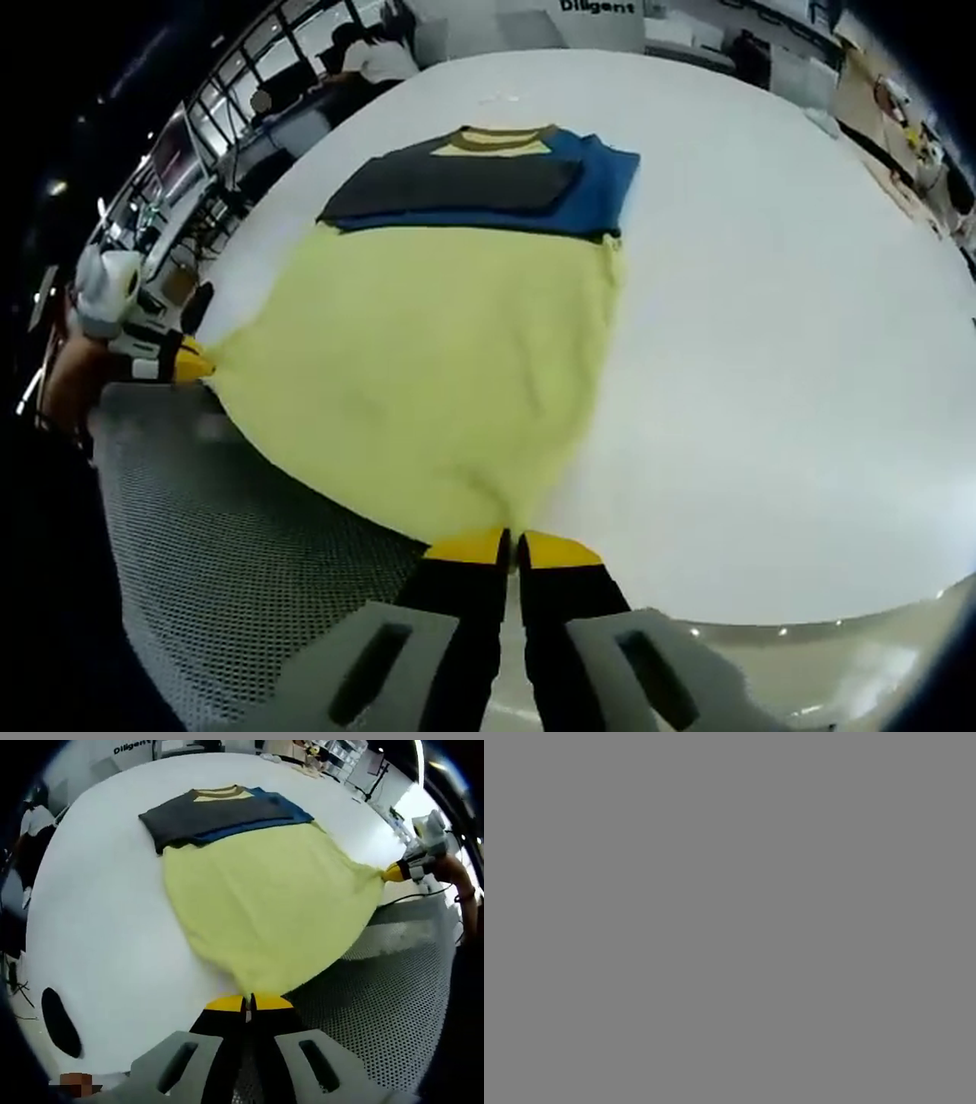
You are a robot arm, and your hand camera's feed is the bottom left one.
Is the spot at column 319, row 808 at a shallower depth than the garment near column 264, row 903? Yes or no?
no
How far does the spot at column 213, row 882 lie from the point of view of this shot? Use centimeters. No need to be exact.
Estimated at 19 cm.
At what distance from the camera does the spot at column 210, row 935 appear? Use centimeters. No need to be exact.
Looks like 17 cm.
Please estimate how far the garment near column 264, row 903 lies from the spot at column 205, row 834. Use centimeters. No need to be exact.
That's roughly 14 cm.
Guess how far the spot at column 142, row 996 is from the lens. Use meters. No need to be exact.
0.13 m or so.
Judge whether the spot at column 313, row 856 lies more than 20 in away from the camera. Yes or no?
no
